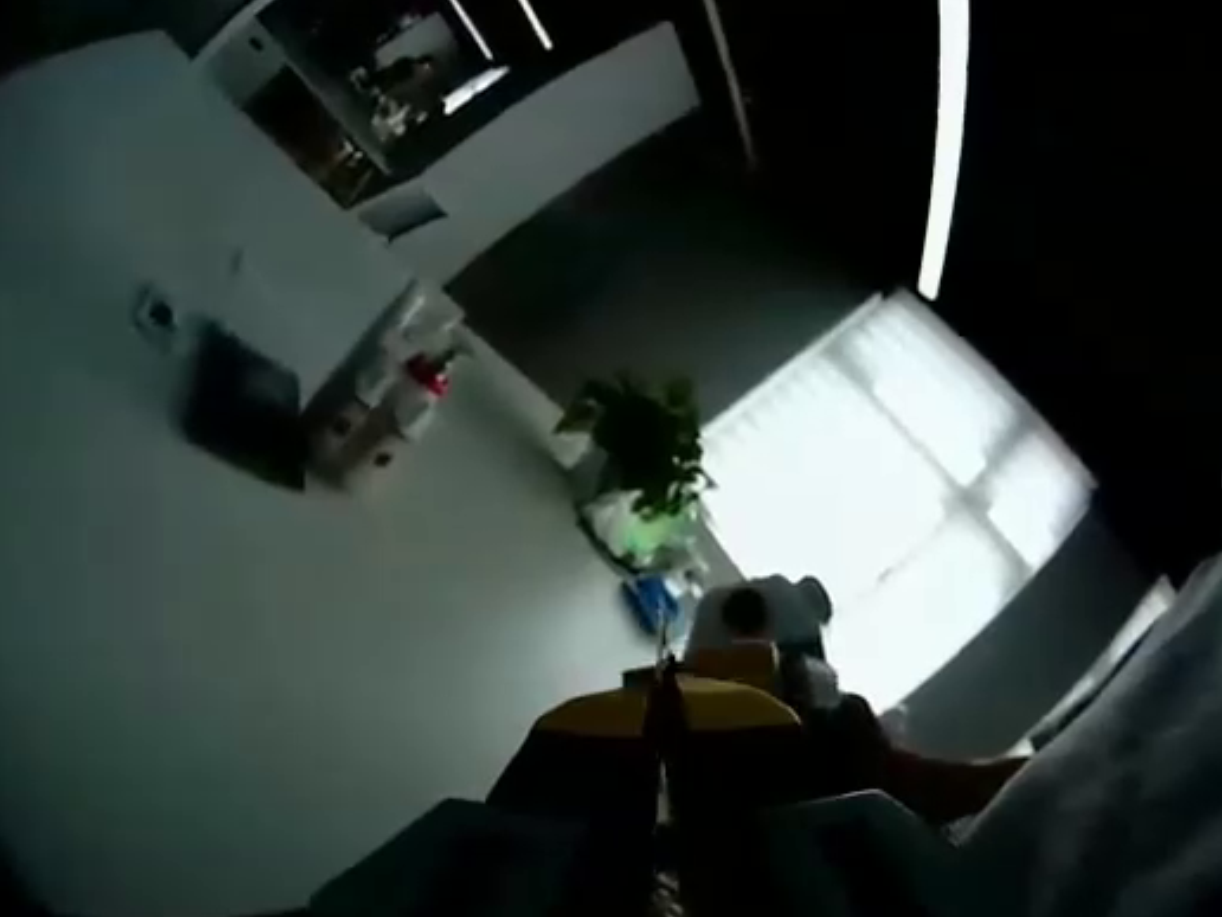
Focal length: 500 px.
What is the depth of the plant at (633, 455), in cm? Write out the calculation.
Real size: about 34.0 cm
Endpoints: (620, 375), (643, 515)
Apparent size = sqrt((643 - 620)^2 + (515 - 375)^2) = 142 px
Distance from the camera = focal length * real size / apparent size = 500 * 34.0 / 142 = 119.7 cm
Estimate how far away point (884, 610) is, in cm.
218.3
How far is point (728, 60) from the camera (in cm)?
237.5
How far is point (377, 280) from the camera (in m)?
0.811
